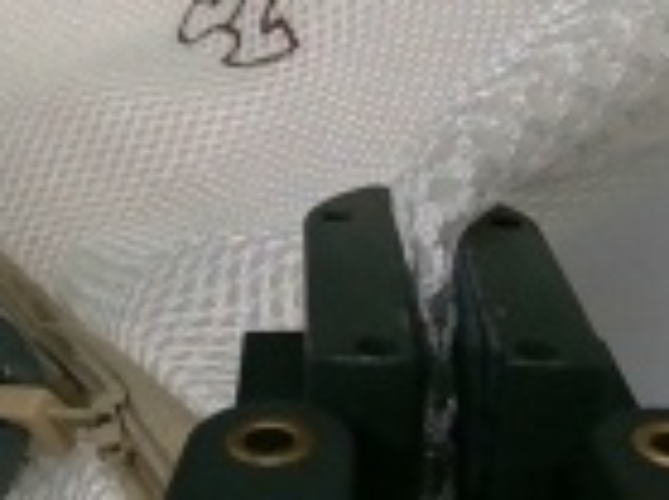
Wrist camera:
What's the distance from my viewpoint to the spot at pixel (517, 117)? ~5.1 inches
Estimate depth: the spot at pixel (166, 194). ~9.4 inches
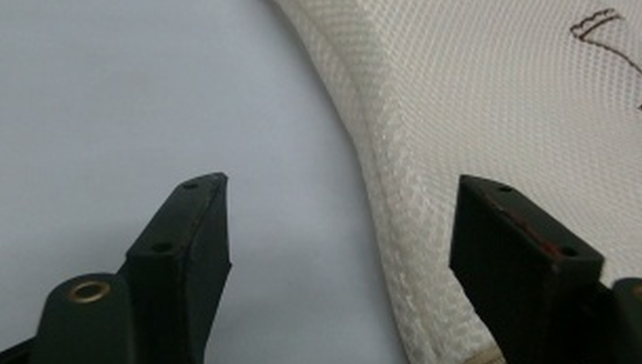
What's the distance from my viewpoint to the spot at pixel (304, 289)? ~5.1 inches
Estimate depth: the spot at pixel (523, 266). ~3.1 inches
